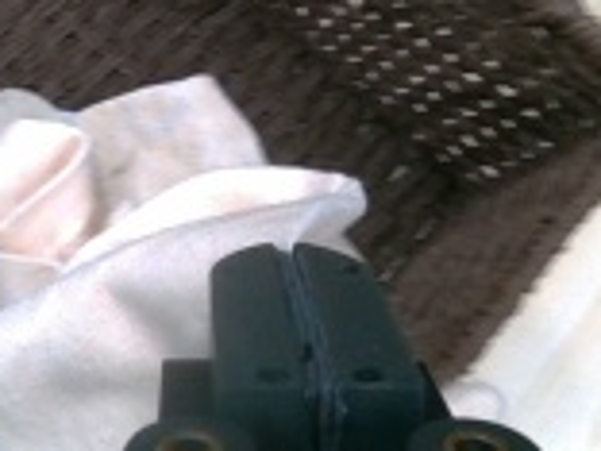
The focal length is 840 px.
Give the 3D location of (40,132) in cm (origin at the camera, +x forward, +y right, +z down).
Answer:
(25.4, -8.1, -2.9)

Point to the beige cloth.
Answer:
[90,352]

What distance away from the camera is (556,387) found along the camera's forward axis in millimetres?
363

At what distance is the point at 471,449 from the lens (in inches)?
3.01

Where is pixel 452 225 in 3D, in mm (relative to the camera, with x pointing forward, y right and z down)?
(327, 56, 0)

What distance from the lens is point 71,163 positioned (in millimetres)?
250

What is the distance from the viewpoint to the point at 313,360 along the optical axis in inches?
3.48

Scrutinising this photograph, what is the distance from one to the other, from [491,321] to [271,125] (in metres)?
0.15

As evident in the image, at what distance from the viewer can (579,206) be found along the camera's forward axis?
9.60 inches

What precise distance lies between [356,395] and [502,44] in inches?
8.77

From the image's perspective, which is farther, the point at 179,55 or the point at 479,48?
the point at 179,55

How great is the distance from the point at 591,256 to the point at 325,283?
306 mm

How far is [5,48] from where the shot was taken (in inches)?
12.56

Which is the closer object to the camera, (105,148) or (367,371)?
(367,371)

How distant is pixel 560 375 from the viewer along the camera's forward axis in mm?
365

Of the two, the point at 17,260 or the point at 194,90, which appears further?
the point at 194,90

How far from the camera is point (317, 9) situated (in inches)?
12.95

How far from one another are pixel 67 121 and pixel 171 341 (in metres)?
0.18
